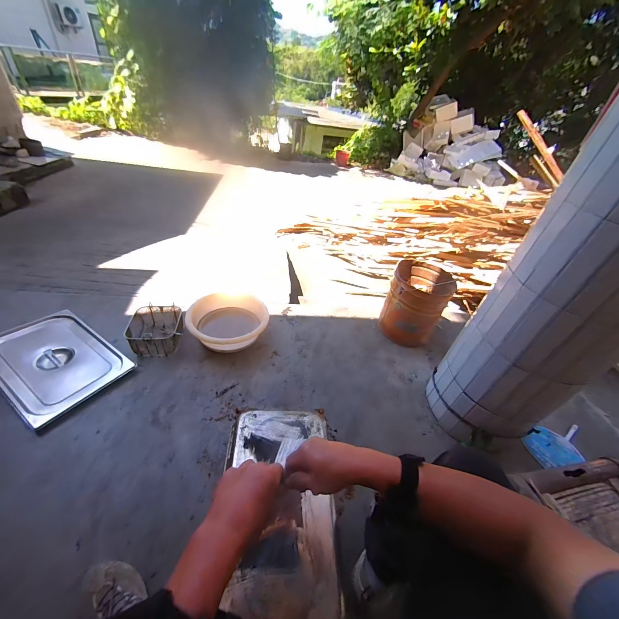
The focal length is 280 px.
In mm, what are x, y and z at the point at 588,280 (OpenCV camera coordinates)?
(663, -68, 663)

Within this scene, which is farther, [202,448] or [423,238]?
[423,238]

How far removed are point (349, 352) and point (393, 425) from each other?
0.383 m

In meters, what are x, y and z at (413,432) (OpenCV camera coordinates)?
(0.397, 0.467, 1.058)

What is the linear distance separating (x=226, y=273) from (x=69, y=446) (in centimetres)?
135.9

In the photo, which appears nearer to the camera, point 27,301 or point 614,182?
point 614,182

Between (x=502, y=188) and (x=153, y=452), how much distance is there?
115.80 inches

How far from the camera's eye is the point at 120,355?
4.239 ft

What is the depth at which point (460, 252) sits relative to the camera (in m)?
2.316

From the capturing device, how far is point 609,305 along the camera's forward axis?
2.224 ft

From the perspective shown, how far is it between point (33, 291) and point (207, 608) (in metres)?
2.186

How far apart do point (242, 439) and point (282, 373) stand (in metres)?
0.432

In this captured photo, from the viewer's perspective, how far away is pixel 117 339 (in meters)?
1.387

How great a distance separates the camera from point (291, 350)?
1358mm

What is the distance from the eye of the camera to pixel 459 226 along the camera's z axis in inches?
90.79

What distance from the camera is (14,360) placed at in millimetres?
1284

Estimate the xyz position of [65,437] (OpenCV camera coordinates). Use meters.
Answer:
(-0.908, 0.476, 1.037)

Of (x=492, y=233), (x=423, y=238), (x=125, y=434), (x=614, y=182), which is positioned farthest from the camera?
(x=423, y=238)

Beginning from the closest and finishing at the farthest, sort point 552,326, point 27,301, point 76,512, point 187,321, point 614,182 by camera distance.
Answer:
point 614,182 → point 552,326 → point 76,512 → point 187,321 → point 27,301

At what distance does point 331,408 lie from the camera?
1.117m

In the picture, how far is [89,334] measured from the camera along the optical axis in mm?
1394

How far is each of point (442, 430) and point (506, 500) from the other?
79.9cm

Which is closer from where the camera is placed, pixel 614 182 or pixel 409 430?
pixel 614 182
